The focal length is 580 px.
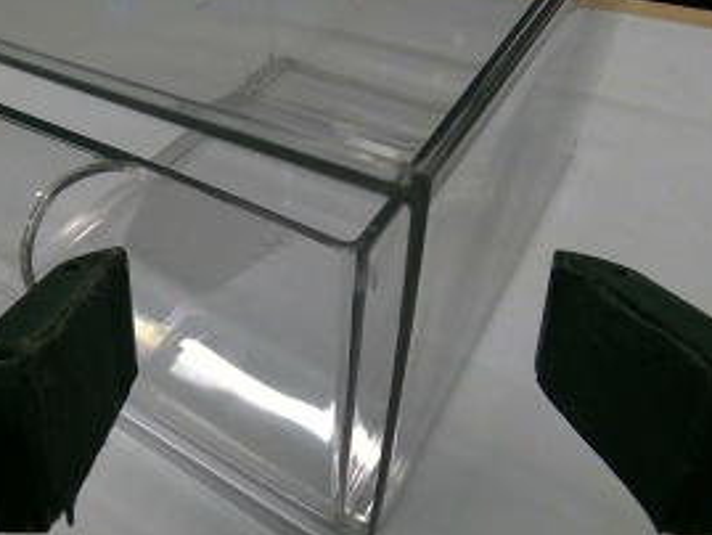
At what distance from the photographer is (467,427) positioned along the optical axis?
6.54 inches

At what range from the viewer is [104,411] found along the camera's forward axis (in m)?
0.080

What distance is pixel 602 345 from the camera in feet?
0.285

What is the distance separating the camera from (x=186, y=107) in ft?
0.245

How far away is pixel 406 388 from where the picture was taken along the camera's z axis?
0.312 ft

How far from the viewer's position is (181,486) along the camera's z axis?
5.88 inches

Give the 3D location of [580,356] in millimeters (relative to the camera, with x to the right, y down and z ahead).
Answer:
(34, 13, 91)

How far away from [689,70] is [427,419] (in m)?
0.248

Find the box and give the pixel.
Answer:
(260, 316)

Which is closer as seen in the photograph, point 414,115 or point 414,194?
point 414,194

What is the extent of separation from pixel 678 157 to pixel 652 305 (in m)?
0.203

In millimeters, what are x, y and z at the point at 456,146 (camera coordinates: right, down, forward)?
(11, -14, 67)

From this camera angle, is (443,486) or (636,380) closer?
(636,380)

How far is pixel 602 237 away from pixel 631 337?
15.0cm

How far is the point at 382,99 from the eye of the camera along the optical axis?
10.86 inches

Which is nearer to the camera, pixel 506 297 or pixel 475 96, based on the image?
pixel 475 96

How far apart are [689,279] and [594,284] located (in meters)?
0.143

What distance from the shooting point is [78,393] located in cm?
7.2
